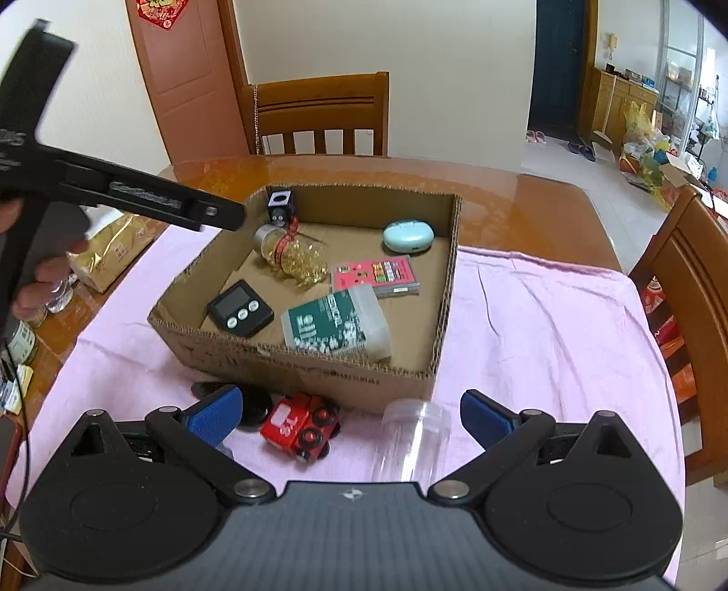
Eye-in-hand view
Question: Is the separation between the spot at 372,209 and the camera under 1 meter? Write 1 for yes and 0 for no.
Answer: 1

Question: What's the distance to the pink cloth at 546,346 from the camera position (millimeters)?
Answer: 297 millimeters.

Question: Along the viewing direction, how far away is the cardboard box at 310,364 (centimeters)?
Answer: 23.0 centimeters.

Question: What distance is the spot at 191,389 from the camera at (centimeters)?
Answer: 28.9 centimeters.

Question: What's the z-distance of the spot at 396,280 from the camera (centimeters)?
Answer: 33.3 centimeters.

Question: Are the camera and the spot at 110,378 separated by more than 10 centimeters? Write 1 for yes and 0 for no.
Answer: 1

